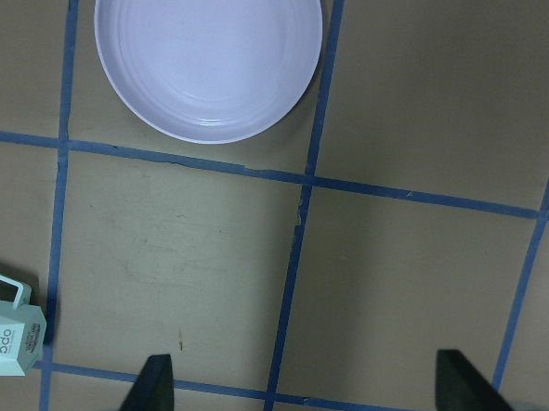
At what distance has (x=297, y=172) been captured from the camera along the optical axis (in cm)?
42.8

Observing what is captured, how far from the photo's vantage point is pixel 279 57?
403 mm

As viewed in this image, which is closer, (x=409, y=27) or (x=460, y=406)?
(x=460, y=406)

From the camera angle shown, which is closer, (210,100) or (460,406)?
(460,406)

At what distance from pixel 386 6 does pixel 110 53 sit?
0.845 feet

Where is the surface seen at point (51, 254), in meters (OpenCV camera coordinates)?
(-0.228, 0.050, 0.437)

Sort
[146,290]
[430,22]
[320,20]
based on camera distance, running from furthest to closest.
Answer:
[146,290], [430,22], [320,20]

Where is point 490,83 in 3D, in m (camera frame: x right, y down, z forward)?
(0.208, -0.117, 0.416)

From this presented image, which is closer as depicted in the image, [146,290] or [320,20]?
[320,20]

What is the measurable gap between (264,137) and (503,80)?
0.772 ft

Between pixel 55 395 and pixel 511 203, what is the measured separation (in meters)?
0.523

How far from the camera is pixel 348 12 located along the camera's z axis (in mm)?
402

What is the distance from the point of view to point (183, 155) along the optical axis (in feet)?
1.386

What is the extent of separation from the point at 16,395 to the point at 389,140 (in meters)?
0.481

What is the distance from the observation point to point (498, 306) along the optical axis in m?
0.456

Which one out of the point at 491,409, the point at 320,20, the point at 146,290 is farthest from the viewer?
the point at 146,290

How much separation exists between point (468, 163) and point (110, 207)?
360 millimetres

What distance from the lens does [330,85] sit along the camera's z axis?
414mm

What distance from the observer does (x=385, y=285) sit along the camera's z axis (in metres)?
0.450

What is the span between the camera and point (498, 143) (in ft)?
1.399

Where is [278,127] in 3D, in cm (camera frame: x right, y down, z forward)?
(0.4, -7.6, 41.9)

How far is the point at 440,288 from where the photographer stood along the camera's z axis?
1.482 feet

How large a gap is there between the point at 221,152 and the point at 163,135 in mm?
58
